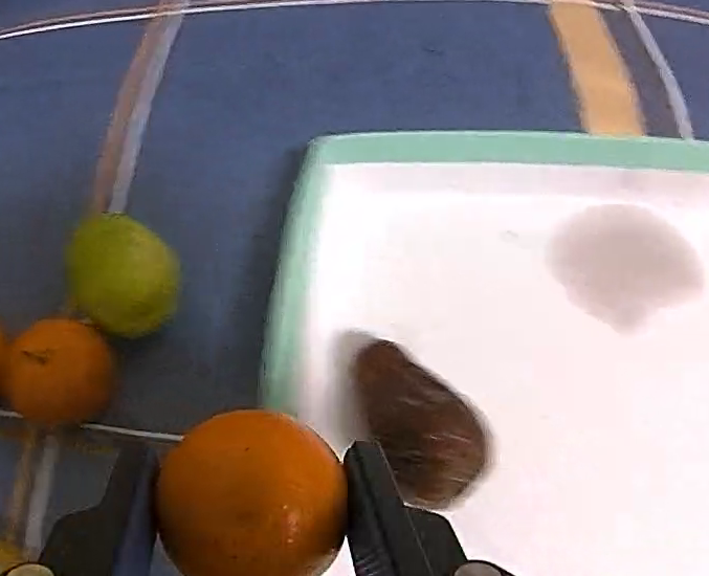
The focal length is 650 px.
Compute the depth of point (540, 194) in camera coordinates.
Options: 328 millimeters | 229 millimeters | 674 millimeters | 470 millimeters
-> 229 millimeters
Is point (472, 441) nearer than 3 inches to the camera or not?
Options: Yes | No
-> No
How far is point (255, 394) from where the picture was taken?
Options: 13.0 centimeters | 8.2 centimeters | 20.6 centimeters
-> 20.6 centimeters
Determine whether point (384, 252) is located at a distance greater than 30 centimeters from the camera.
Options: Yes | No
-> No
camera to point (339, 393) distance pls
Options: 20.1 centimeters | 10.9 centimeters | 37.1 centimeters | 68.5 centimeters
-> 20.1 centimeters
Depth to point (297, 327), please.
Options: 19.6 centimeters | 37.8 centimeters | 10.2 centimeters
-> 19.6 centimeters
